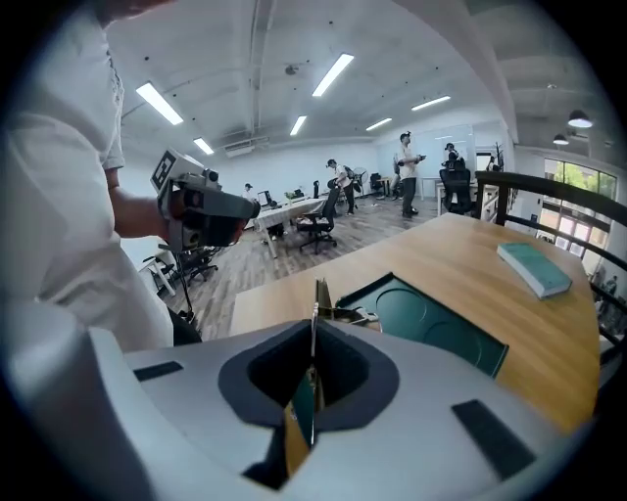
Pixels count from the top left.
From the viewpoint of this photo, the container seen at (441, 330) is 0.154m away.
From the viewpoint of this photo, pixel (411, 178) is 2.706m away.
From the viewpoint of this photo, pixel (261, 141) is 4.159m away.
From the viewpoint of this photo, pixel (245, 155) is 4.437m away.
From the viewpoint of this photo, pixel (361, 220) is 3.442m away.
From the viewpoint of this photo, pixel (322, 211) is 2.411m away.
